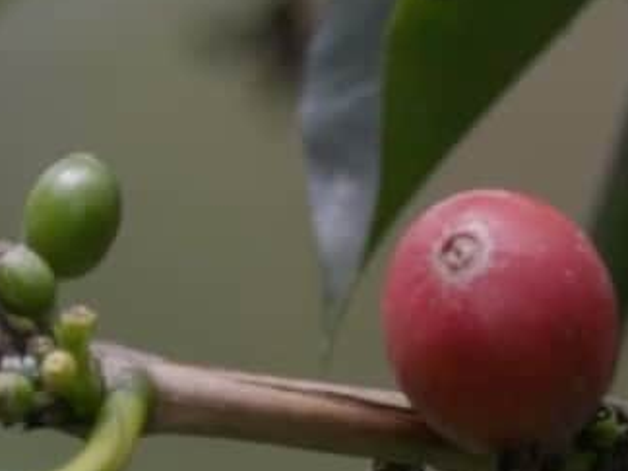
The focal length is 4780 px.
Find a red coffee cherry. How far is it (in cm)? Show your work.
Position in the image: (501, 320)
Opposite edges: (460, 196), (537, 444)
Apparent size = sqrt((537 - 460)**2 + (444 - 196)**2) = 260 px
Physical size ~ 1.4 cm
Depth = focal length * physical size / apparent size = 4780 * 1.4 / 260 = 25.7 cm
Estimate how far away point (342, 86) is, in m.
0.341
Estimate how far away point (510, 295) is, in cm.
25.4
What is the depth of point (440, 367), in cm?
25.5
